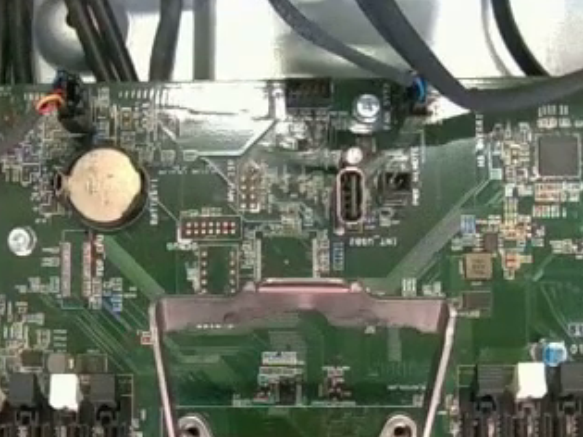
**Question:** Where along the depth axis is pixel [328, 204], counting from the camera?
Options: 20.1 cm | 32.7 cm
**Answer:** 20.1 cm

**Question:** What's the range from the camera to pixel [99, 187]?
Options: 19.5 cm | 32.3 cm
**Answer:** 19.5 cm

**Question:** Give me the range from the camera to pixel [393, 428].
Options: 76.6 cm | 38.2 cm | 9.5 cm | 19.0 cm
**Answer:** 19.0 cm

